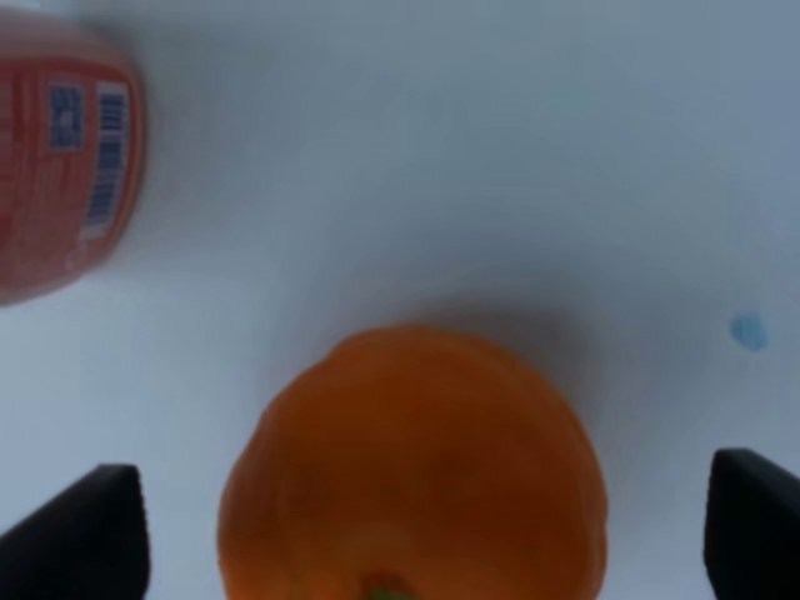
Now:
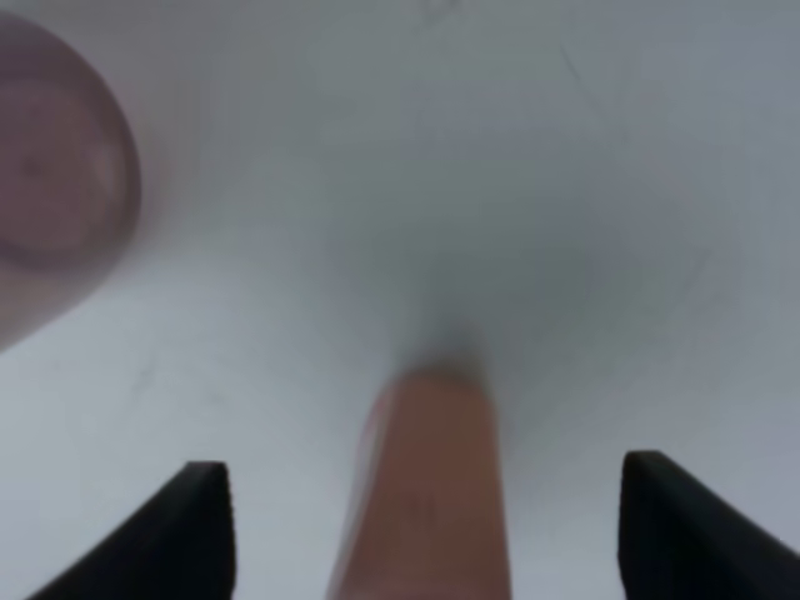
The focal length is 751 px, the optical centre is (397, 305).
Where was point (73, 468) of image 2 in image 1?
out of view
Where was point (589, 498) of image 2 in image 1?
[266, 213]
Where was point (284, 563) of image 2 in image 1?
out of view
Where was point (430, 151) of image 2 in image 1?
out of view
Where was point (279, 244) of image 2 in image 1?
out of view
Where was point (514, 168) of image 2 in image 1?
out of view
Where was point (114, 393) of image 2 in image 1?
out of view
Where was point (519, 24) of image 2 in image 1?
out of view
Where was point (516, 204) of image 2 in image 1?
out of view
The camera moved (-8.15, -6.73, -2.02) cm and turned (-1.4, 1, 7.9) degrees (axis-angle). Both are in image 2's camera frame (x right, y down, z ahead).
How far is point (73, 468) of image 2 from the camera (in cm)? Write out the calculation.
Same point in image 1: out of view, so can't triangulate
Depth by eye ≈ 19.1 cm
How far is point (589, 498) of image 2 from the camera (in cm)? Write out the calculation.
Same point in image 1: (266, 213)
Lens distortion: small
Without the rotation = (266, 213) rotated by (1.4, -1, -7.9) degrees = (239, 214)
Disparity in x = 239 − 589 = -350 px
Pixels from centre = 239 − 397 = -158 px
Depth = (focal length × move right − pixels from centre × move ahead) ÷ disparity = (751 × (-8.15) − (-158) × (-2.02)) ÷ (-350) = (-6120.65 − 319.16) ÷ (-350) = -6439.81 ÷ (-350) = 18.4 cm
